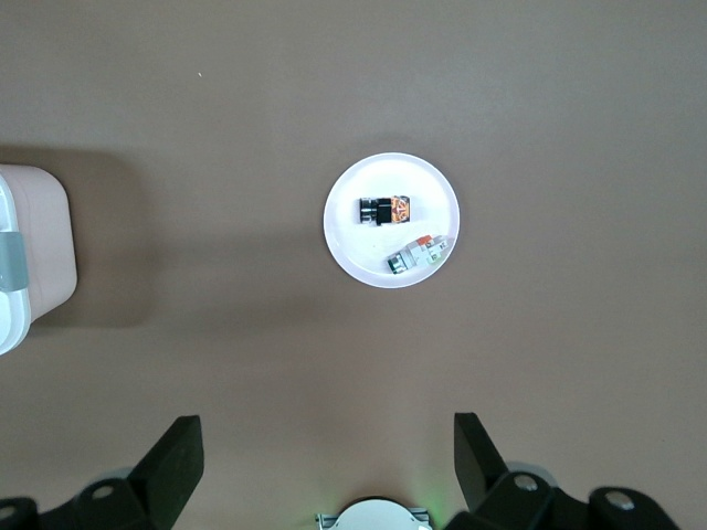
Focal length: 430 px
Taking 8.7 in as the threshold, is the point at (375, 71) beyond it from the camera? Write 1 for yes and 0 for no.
1
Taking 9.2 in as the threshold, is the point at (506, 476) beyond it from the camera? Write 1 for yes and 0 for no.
0
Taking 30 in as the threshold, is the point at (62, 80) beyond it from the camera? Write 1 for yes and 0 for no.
0
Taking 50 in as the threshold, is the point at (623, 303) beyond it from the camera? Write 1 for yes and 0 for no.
0
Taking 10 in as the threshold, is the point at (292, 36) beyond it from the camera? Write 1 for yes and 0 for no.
1
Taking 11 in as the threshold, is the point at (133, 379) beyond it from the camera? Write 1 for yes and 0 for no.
1
